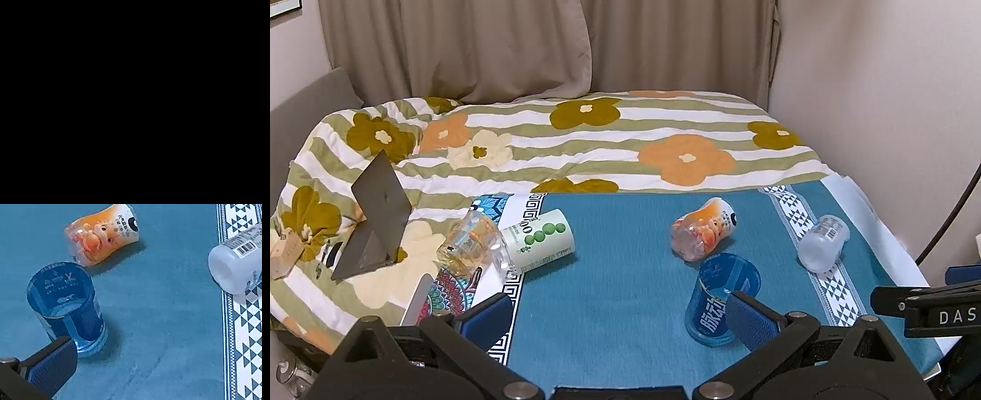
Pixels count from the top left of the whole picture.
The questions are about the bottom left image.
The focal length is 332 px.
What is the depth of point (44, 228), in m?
0.473
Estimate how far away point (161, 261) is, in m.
0.423
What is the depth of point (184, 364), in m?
0.331
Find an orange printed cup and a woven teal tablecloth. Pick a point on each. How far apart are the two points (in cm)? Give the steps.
Orange printed cup: at (102, 237), depth: about 38.7 cm
Woven teal tablecloth: at (175, 299), depth: about 38.5 cm
Difference across the image: about 11.3 cm
Depth difference = 38.7 - 38.5 = 0.2 cm
Total distance = sqrt(difference across the image^2 + depth difference^2) = sqrt(11.3^2 + 0.2^2) = 11.3 cm
